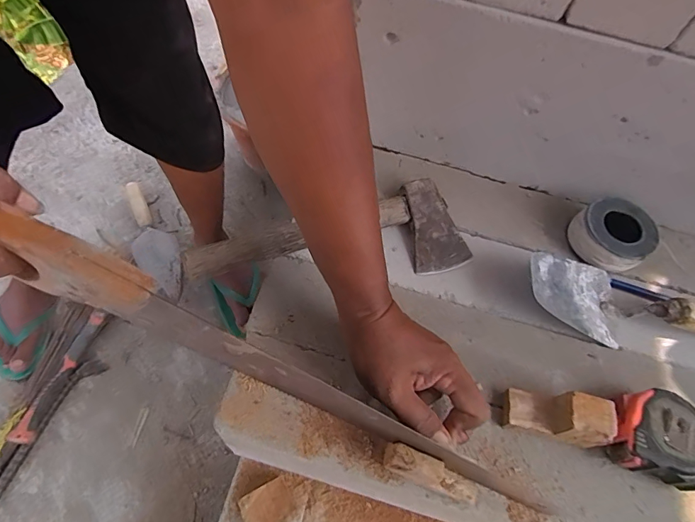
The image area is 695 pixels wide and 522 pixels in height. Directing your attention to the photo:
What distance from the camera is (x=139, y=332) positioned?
0.801m

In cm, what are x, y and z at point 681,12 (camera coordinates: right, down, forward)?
(29.7, -22.2, 39.0)

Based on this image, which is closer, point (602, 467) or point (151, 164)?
point (602, 467)

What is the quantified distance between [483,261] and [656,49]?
0.841ft

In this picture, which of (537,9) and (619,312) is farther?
(619,312)

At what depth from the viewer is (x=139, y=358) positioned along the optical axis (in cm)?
77.7

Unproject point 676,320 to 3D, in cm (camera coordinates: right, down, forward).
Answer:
(34.9, 6.4, 46.5)

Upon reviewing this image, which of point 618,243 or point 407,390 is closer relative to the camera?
point 407,390

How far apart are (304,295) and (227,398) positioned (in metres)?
0.132

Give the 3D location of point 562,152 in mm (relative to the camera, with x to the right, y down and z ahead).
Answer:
(257, -131, 518)

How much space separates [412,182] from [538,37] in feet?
0.618

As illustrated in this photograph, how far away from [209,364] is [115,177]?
0.530 m

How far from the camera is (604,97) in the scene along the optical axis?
454 mm

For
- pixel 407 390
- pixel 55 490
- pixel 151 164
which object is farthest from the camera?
pixel 151 164

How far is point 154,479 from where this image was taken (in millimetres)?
689

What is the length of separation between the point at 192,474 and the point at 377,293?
564mm

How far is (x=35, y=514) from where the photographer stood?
0.638 m

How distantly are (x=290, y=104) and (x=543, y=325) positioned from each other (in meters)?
0.369

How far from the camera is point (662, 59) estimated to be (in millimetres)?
411

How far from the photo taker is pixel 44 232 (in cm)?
25.0

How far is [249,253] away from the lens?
446 mm

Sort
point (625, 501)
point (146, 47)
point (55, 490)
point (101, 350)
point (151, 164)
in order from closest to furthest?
point (625, 501) < point (146, 47) < point (55, 490) < point (101, 350) < point (151, 164)

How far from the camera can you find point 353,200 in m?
0.312
